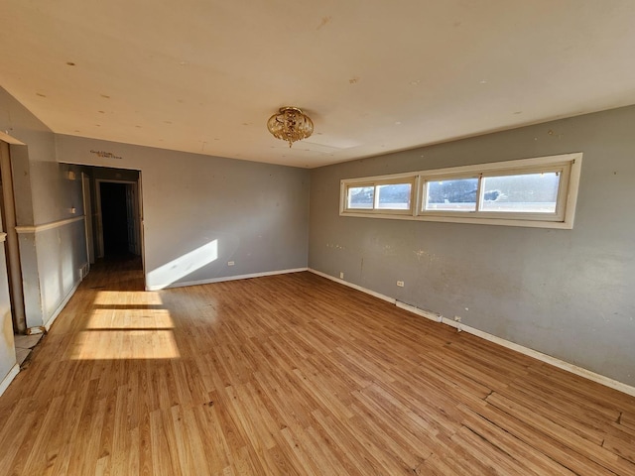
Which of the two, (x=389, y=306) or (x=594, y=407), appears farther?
(x=389, y=306)

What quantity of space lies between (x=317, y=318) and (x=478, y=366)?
186cm

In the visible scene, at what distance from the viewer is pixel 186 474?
136 centimetres

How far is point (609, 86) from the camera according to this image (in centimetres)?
179

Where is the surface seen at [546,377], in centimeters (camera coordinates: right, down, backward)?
(211, 129, -232)

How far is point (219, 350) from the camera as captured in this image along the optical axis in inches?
102

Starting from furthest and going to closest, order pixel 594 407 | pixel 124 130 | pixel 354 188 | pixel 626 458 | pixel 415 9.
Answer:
pixel 354 188, pixel 124 130, pixel 594 407, pixel 626 458, pixel 415 9

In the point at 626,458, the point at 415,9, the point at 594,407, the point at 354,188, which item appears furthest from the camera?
the point at 354,188

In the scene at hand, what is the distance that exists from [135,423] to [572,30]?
133 inches

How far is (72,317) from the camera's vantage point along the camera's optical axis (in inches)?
125

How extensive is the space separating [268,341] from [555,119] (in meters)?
3.68

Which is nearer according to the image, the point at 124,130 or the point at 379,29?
the point at 379,29

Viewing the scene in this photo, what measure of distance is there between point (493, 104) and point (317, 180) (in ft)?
12.7

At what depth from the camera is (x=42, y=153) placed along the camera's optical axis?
299 cm

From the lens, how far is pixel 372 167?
4391 millimetres

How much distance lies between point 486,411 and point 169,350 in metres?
2.87

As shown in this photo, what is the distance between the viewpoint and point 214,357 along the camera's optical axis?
2.46 meters

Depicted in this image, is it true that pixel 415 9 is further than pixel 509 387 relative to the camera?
No

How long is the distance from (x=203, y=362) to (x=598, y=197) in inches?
154

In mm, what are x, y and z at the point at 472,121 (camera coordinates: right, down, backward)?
(1570, -1179, -2541)

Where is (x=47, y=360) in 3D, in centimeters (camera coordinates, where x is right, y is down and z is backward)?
(-248, 112, -231)

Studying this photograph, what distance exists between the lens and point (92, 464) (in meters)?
1.39

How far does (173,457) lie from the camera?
4.77 feet
